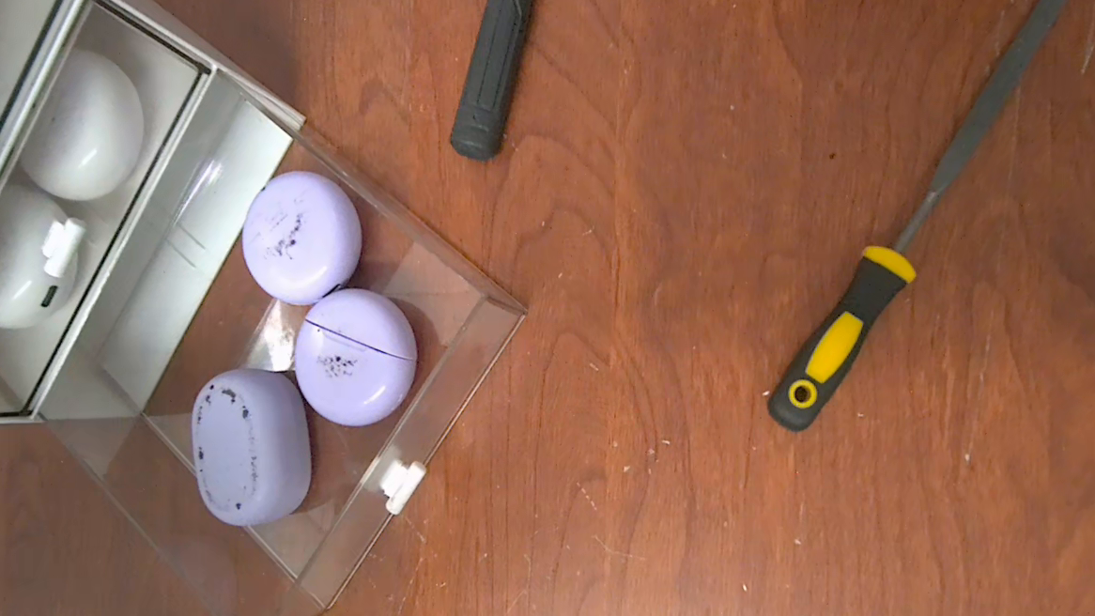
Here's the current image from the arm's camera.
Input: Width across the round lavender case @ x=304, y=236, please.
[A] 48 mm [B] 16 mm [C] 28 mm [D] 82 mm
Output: A
